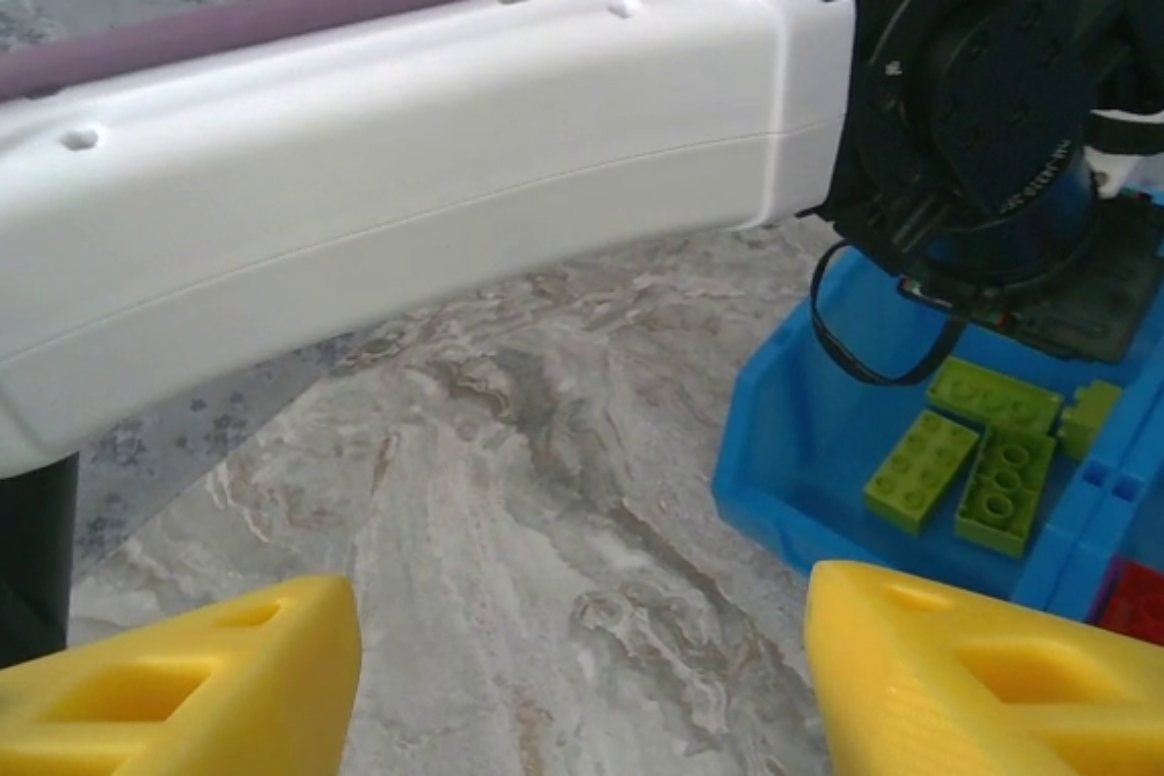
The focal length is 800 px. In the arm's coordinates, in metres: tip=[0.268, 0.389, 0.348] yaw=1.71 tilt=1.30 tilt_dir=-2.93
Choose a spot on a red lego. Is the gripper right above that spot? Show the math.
Red lego: pixel (1148, 600)
Going straight down, the gripper lands: below the picture
Error right in the picture ≈ 0.178 m
Error up in the picture ≈ 0.123 m
Picture right, in the arm's axes = (cos(yaw), sin(yaw)) = (cos(1.71), sin(1.71)) = (-0.139, 0.990)
Picture up, in the arm's axes = (-sin(yaw), cos(yaw)) = (-0.990, -0.139)
Move = error right × picture right + error up × picture up = 0.178 × (-0.139, 0.990) + 0.123 × (-0.990, -0.139) = (-0.147, 0.159) m
Goal = tip + move = (0.268, 0.389) + (-0.147, 0.159) = (0.121, 0.548) m
Distance to move = √((-0.147)² + 0.159²) = 0.217 m
Lined up (within 0.02 m)? 0.217 ≥ 0.02, so no
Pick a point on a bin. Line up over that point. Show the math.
Bin: pixel (793, 427)
Going straight down, the gripper lands: below the picture
Error right in the picture ≈ 0.049 m
Error up in the picture ≈ 0.226 m
Picture right, in the arm's axes = (cos(yaw), sin(yaw)) = (cos(1.71), sin(1.71)) = (-0.139, 0.990)
Picture up, in the arm's axes = (-sin(yaw), cos(yaw)) = (-0.990, -0.139)
Move = error right × picture right + error up × picture up = 0.049 × (-0.139, 0.990) + 0.226 × (-0.990, -0.139) = (-0.231, 0.017) m
Goal = tip + move = (0.268, 0.389) + (-0.231, 0.017) = (0.037, 0.406) m
Distance to move = √((-0.231)² + 0.017²) = 0.232 m
Lined up to begin with (within 0.02 m)? 0.232 ≥ 0.02, so no
